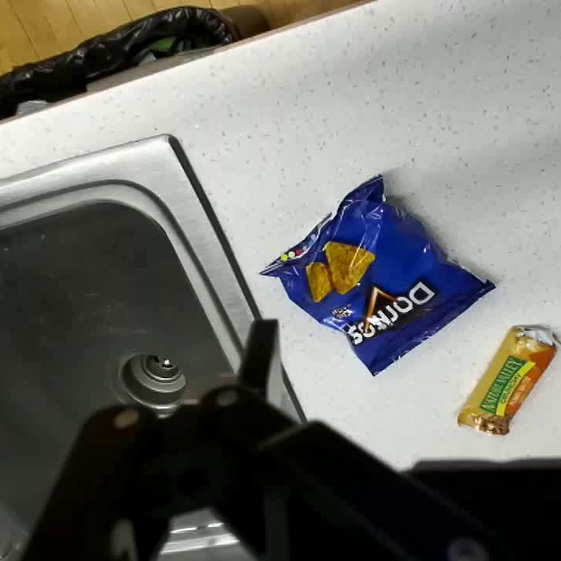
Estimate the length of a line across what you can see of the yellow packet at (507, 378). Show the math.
True size ~ 4.4 cm
Edge pixels: (487, 366), (530, 392)
Size in pixels = sqrt((530 - 487)**2 + (392 - 366)**2) = 50 px
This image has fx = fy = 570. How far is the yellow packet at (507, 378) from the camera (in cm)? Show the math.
Depth = focal length * true size / size in pixels = 570 * 4.4 / 50 = 50.2 cm
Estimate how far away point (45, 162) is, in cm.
46.0
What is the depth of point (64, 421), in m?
0.773
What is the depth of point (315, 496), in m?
0.084
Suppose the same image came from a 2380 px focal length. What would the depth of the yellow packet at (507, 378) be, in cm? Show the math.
Depth = focal length * true size / size in pixels = 2380 * 4.4 / 50 = 209.4 cm
